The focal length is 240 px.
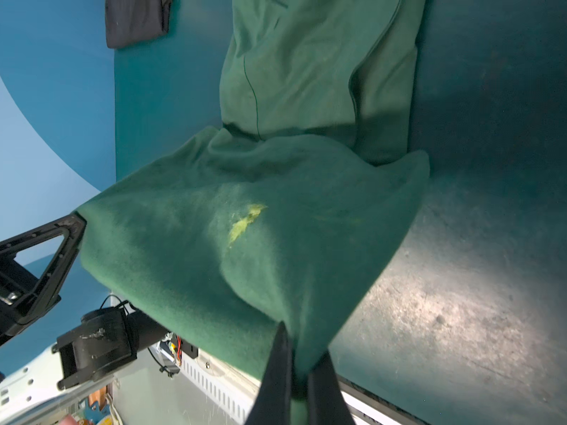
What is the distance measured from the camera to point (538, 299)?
16.7cm

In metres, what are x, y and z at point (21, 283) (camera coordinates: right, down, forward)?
(-0.209, 0.053, 0.197)

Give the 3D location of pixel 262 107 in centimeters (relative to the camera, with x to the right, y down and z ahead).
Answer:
(-2.4, -11.4, 27.0)

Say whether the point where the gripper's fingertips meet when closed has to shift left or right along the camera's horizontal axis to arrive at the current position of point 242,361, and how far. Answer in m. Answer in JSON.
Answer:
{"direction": "left", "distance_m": 0.018}

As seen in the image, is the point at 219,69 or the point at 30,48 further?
the point at 30,48

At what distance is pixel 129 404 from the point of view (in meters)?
0.601

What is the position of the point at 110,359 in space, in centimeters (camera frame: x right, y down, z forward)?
(-23.4, 18.5, 33.6)

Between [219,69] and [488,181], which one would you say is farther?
[219,69]

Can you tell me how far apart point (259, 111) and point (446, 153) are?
0.192m

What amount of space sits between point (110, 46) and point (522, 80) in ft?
2.398

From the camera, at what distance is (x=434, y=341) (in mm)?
207

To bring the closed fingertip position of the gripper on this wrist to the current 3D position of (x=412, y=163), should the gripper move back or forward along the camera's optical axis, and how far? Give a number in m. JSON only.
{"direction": "forward", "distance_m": 0.096}

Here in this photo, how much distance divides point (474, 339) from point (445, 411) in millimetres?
66

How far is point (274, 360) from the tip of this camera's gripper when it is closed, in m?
0.024

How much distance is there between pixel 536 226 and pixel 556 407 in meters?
0.116

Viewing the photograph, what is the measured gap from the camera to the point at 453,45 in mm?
182

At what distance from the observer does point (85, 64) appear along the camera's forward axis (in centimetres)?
55.3

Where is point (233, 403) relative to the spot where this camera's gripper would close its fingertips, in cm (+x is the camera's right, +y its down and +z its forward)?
(-7.5, 21.8, 27.1)

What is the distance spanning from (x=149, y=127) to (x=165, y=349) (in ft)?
1.331

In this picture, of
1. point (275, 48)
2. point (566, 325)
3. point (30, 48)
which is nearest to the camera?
point (566, 325)

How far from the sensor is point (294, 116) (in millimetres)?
250

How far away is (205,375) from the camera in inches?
15.86

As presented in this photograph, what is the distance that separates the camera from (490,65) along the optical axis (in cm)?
17.0

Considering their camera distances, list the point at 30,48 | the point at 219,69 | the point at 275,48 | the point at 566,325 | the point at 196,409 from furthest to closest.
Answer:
1. the point at 30,48
2. the point at 196,409
3. the point at 219,69
4. the point at 275,48
5. the point at 566,325

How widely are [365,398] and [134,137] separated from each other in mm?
597

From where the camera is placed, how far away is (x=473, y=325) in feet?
0.623

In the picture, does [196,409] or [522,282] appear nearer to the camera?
[522,282]
